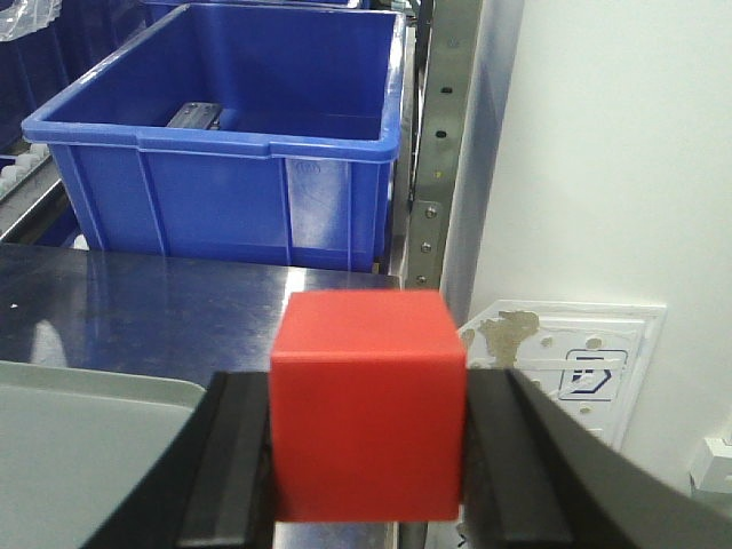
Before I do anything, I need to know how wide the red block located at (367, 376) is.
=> 1.3 inches.
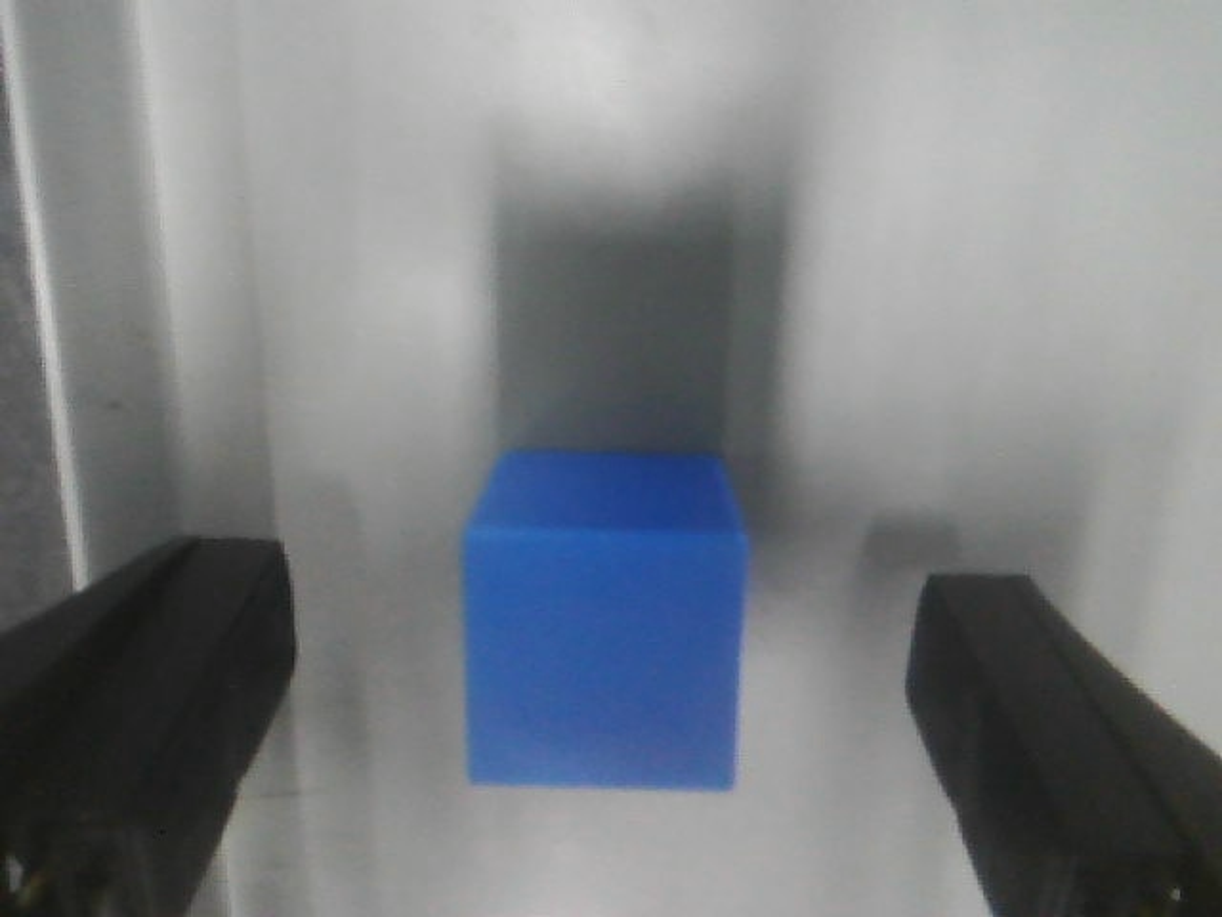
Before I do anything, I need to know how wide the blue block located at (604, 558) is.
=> 1.4 inches.
